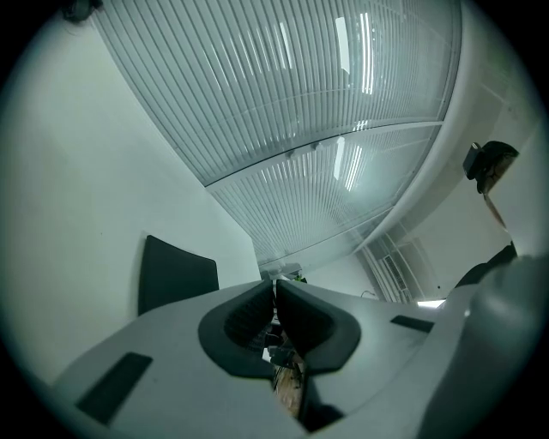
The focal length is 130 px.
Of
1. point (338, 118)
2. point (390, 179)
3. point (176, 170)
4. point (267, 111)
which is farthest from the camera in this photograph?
point (390, 179)

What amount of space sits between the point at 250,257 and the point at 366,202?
3.629 feet

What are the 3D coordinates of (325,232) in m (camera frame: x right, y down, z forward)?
(0.513, 0.144, 1.267)

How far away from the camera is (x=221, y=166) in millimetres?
401

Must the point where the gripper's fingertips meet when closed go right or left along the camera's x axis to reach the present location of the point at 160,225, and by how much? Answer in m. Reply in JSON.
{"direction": "left", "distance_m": 0.210}

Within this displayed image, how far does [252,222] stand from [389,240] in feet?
11.685

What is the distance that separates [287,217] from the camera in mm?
790

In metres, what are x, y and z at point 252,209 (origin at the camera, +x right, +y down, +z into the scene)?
(-0.110, -0.044, 0.620)

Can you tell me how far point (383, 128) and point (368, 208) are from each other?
3.137 feet

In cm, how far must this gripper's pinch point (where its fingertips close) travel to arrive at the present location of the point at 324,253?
211.7

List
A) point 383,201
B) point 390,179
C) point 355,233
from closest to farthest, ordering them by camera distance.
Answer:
point 390,179
point 383,201
point 355,233

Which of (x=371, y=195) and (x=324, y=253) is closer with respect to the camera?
(x=371, y=195)

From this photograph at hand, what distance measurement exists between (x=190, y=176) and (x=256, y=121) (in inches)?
9.90

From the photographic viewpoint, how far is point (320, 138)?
423mm

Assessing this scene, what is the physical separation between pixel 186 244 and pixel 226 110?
0.350m

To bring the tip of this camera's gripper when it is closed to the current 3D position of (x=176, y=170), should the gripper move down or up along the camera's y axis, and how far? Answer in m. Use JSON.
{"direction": "up", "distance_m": 0.176}

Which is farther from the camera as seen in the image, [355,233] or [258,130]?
[355,233]

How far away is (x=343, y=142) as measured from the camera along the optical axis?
0.466 m

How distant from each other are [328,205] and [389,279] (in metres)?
3.510

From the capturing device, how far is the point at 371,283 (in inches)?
118.61

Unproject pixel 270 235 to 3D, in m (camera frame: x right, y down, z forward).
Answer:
(-0.032, 0.117, 0.899)

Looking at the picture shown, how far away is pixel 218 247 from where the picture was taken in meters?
0.362

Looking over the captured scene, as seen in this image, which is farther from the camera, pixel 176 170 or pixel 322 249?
pixel 322 249

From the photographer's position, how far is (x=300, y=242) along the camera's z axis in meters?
1.223

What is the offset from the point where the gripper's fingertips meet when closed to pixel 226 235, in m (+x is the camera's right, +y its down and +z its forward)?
(-0.185, 0.007, 0.338)

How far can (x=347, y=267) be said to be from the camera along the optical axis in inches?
127.65

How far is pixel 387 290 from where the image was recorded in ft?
8.350
